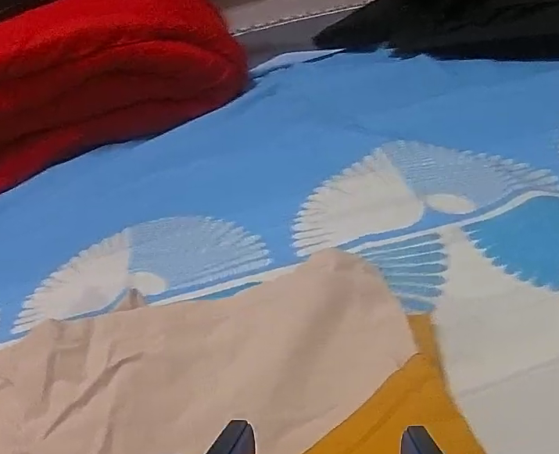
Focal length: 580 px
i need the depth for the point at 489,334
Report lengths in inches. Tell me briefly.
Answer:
The distance from the camera to the point at 489,334 is 15.6 in.
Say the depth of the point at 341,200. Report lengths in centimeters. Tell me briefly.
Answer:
The distance from the camera to the point at 341,200 is 60.5 cm.
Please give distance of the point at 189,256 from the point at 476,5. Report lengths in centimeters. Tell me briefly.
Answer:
Straight-line distance, the point at 189,256 to the point at 476,5: 69.7 cm.
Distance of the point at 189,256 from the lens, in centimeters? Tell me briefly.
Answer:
In this image, the depth of the point at 189,256 is roughly 59.1 cm.
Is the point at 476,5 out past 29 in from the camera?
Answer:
Yes
